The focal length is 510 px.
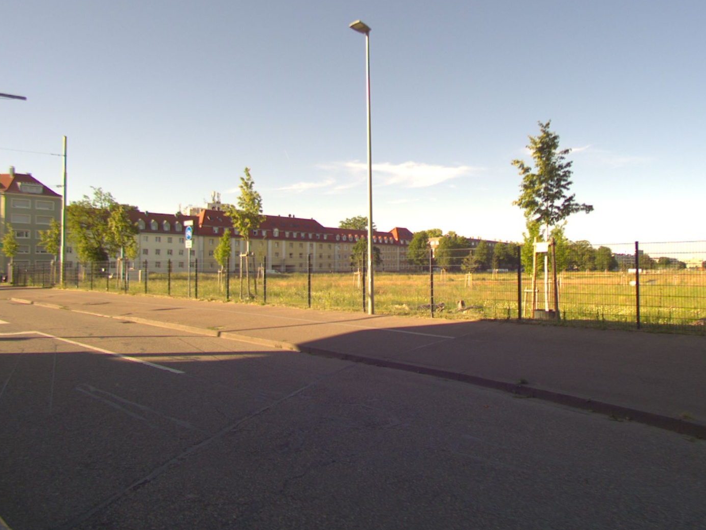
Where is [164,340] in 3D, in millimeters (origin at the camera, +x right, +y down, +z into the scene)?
(-4324, 1672, 11964)

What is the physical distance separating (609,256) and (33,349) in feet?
37.6

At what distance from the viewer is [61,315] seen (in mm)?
18914

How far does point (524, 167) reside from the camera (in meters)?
12.7

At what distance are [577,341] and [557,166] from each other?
5399mm

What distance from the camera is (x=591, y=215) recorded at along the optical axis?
11580mm

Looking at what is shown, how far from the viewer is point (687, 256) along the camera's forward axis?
9043mm

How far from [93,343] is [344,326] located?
558 centimetres

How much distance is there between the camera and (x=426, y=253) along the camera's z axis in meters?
13.3

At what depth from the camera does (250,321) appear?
14543 millimetres

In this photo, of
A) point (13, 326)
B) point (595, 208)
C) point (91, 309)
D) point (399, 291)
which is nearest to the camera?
point (595, 208)

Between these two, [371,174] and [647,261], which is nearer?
[647,261]

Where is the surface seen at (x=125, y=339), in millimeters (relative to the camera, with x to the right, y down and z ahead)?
(-5156, 1628, 11833)

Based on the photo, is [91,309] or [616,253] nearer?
[616,253]

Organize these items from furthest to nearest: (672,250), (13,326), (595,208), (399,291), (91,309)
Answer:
(399,291), (91,309), (13,326), (595,208), (672,250)

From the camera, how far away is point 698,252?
353 inches

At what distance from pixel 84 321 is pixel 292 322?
7.33 m

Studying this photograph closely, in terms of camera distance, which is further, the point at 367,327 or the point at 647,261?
the point at 367,327

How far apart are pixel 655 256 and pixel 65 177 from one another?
36920 mm

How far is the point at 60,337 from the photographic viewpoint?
12.0 meters

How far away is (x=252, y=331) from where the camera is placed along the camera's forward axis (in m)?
12.6

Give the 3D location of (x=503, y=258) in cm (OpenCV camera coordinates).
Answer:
(355, -15, 1174)

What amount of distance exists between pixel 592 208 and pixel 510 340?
411 cm
